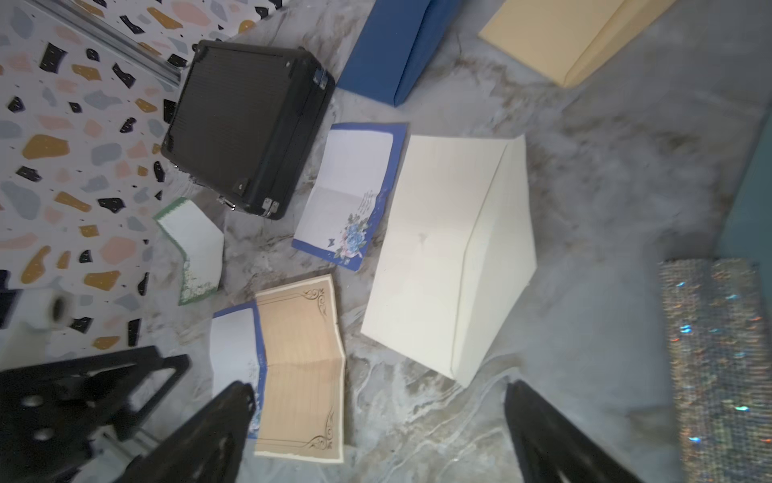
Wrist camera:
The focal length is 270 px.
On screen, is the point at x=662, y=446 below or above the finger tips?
Below
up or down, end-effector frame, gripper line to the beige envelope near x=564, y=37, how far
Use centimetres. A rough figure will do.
Up 13 centimetres
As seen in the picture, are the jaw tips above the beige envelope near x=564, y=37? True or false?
False
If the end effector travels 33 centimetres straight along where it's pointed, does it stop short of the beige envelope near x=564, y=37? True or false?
False
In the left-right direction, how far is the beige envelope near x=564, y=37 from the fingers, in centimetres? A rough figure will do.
Right 17 centimetres
